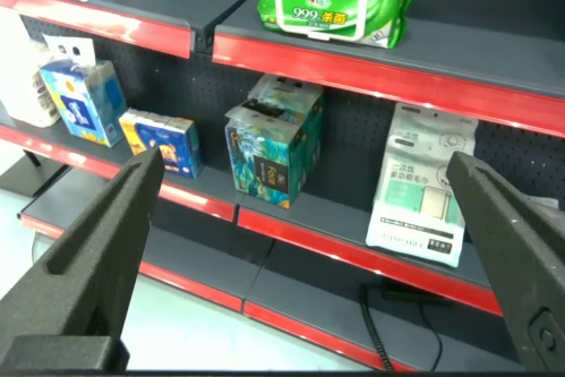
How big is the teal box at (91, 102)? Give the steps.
Actual size ≈ 18.8 cm
Opposite edges: (73, 63), (111, 145)
Apparent size = √((111 - 73)² + (145 - 63)²) = 90 px
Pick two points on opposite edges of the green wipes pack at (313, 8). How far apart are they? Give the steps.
Actual size ≈ 18.1 cm
Opposite edges: (258, 8), (405, 8)
Apparent size = 405 - 258 = 147 px
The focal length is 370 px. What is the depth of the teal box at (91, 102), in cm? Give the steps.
Distance from the camera = focal length × actual size / apparent size = 370 × 18.8 / 90 = 77.3 cm
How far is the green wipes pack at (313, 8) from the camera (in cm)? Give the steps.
Distance from the camera = focal length × actual size / apparent size = 370 × 18.1 / 147 = 45.6 cm
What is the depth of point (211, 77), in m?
0.853
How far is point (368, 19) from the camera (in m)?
0.440
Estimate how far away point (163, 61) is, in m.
0.867
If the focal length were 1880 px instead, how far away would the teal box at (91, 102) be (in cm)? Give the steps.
Distance from the camera = focal length × actual size / apparent size = 1880 × 18.8 / 90 = 392.7 cm
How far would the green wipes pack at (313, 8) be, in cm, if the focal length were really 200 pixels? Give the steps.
Distance from the camera = focal length × actual size / apparent size = 200 × 18.1 / 147 = 24.6 cm
